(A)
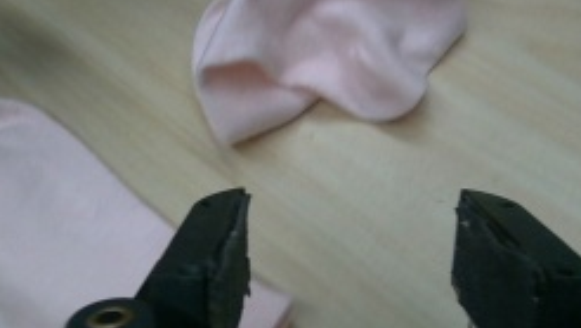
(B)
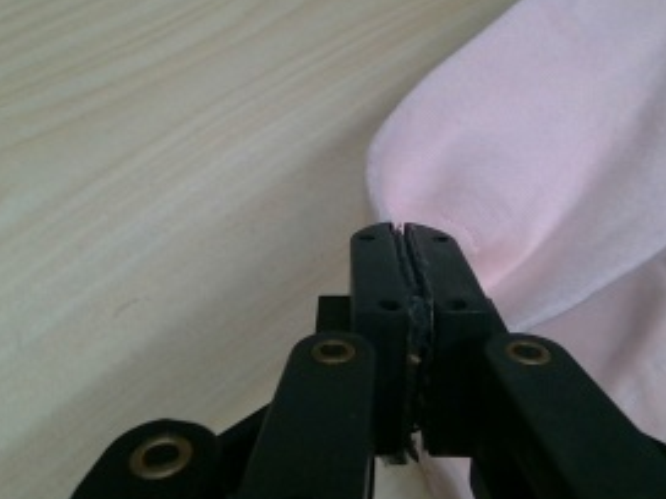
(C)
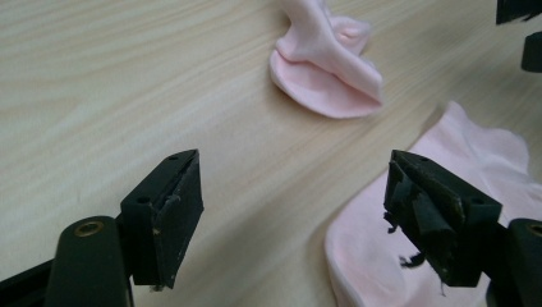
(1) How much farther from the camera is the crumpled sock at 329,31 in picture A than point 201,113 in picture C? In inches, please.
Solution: 1.0
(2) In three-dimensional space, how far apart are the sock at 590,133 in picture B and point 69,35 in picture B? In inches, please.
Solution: 7.7
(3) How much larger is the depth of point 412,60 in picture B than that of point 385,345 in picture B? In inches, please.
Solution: 6.3
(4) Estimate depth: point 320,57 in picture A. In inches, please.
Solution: 7.5
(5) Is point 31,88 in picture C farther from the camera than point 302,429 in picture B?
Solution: yes
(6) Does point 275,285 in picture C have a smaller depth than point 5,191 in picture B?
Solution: yes
